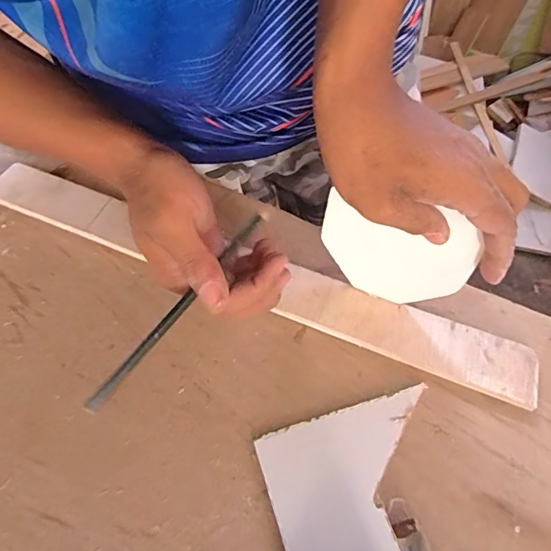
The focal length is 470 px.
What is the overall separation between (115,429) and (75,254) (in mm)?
162

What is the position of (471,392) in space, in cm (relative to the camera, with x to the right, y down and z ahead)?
(14.2, 8.4, 35.4)

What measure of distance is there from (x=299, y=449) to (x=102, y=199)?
276mm

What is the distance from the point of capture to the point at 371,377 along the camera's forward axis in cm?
35.6

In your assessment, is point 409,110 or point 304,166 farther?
point 304,166

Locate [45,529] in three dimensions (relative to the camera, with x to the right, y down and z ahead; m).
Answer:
(-0.140, 0.153, 0.291)

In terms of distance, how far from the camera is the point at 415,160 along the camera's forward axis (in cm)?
24.2

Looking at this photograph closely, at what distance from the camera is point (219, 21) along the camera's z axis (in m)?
0.238

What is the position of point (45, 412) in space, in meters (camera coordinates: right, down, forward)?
(-0.161, 0.095, 0.329)

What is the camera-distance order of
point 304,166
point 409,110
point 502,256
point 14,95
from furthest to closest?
1. point 304,166
2. point 14,95
3. point 502,256
4. point 409,110

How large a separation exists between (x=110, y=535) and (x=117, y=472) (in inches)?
1.36

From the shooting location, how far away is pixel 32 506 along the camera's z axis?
297mm

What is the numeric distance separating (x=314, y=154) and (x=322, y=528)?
0.328 metres

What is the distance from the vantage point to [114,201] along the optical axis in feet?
1.389

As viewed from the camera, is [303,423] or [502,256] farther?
[303,423]

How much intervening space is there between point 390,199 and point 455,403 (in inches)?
6.86

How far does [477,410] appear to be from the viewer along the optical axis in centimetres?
34.7

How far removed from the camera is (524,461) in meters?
0.329

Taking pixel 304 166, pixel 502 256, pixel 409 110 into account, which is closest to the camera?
pixel 409 110

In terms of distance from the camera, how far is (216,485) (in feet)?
1.018

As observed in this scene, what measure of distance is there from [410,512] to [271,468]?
0.291ft

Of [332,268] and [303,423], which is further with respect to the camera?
[332,268]

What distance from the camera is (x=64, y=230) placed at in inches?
16.35
